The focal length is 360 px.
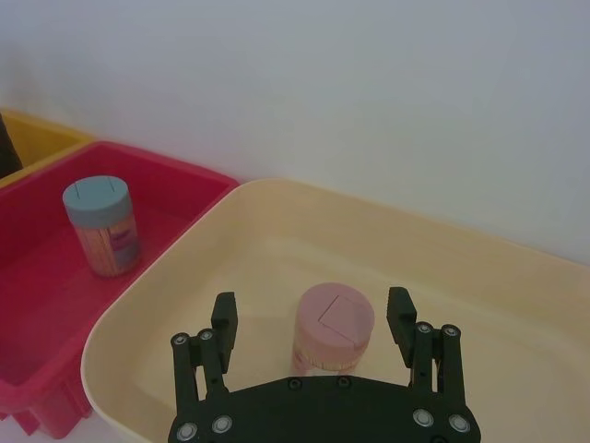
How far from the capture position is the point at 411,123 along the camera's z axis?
0.933 feet

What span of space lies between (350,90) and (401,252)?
0.15 m

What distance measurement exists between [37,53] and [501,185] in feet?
1.52

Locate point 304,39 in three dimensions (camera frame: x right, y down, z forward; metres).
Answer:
(0.006, -0.140, 0.277)

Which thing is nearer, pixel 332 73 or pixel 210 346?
pixel 210 346

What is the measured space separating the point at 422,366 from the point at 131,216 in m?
0.26

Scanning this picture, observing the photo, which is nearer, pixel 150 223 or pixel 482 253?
pixel 482 253

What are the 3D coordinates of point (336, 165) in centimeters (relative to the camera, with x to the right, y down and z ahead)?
(3.6, -5.1, 32.9)

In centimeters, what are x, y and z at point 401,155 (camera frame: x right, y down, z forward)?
(8.7, -5.5, 30.2)

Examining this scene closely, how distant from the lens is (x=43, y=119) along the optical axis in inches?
16.31

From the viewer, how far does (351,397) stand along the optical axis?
0.11 m

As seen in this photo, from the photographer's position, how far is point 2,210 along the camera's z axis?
306 mm

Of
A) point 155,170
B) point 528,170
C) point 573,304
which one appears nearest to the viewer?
point 528,170

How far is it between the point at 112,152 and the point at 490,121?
1.160ft

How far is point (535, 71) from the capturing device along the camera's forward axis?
9.25 inches

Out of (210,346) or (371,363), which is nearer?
(210,346)

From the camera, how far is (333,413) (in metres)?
0.10

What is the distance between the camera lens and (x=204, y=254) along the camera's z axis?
0.987 ft

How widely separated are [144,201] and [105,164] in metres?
0.06

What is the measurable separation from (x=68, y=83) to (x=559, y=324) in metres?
0.53

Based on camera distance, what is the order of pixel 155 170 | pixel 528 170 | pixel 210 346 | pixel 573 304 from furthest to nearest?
pixel 155 170, pixel 573 304, pixel 528 170, pixel 210 346

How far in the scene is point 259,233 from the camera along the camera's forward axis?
14.60 inches

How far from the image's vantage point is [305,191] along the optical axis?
34.3 cm
